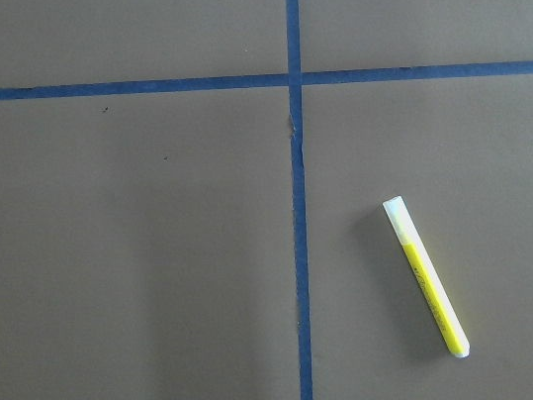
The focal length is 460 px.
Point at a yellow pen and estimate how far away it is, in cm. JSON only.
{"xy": [424, 275], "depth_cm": 35.7}
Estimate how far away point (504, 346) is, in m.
0.364
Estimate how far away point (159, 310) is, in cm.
37.9
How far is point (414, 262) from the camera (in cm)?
35.9
